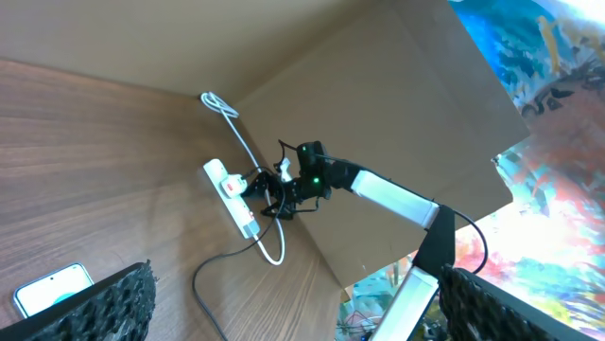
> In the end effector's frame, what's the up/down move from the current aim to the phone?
17.3cm down.
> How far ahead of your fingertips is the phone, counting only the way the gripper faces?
About 14.9cm.
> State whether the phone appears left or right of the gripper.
Left.
